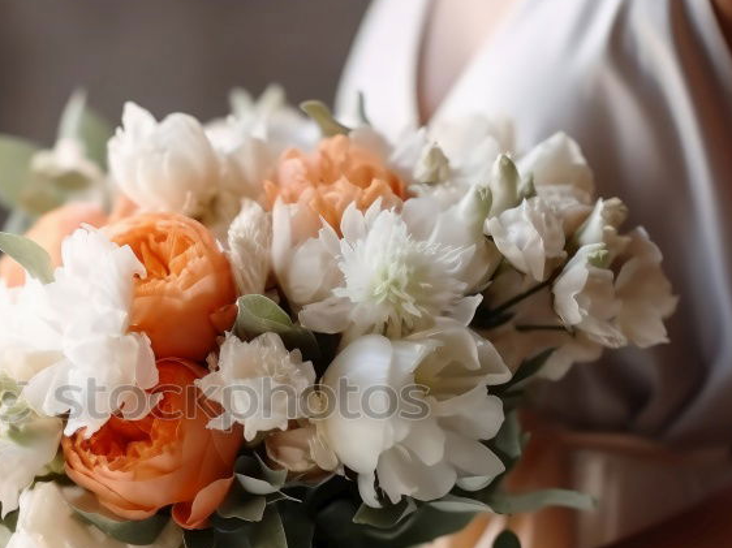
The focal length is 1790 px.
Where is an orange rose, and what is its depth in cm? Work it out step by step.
Position in the image: (159, 454)
Edge pixels: (81, 486), (239, 426)
Span in pixels = √((239 − 81)² + (486 − 426)²) = 169 px
Actual span ≈ 6.3 cm
Distance from the camera = focal length × actual span / span in pixels = 1790 × 6.3 / 169 = 66.7 cm
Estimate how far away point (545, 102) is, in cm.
83.5
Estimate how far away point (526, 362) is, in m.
0.746
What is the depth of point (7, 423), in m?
0.662
